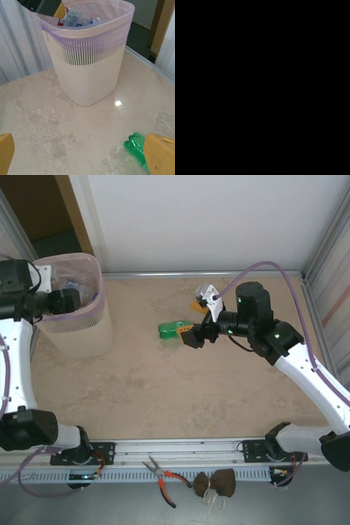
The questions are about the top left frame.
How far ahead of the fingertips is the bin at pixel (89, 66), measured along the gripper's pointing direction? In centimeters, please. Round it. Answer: The bin at pixel (89, 66) is 31 centimeters ahead.
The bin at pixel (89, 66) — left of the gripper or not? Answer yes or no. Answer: no
